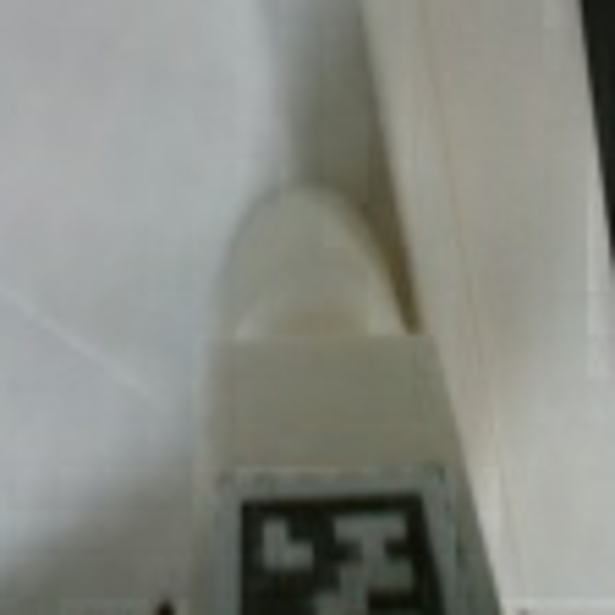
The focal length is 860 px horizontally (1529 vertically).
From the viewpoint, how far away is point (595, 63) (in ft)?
0.492

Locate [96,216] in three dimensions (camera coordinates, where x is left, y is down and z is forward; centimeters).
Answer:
(3.6, -0.9, 14.7)

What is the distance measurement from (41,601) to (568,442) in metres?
0.094

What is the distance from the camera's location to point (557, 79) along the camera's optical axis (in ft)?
0.398

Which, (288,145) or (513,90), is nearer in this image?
(513,90)

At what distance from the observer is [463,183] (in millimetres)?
124

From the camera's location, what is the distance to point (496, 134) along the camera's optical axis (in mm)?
123

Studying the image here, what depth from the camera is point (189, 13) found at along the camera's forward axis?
14.2 cm

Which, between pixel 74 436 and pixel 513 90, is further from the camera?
pixel 74 436

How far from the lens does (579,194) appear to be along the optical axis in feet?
0.410

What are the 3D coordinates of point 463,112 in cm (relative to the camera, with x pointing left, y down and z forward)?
(-2.2, -1.5, 12.2)

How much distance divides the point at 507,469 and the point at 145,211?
64mm

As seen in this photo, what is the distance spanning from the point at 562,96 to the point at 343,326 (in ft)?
0.124

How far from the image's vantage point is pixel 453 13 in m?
0.119

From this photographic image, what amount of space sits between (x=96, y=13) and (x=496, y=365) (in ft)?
0.235

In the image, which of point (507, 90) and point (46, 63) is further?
point (46, 63)

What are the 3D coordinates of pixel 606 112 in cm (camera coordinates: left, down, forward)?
(-5.2, -1.9, 15.2)

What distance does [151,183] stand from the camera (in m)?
0.147

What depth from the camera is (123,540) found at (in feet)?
0.521

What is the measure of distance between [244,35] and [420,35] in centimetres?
3.6
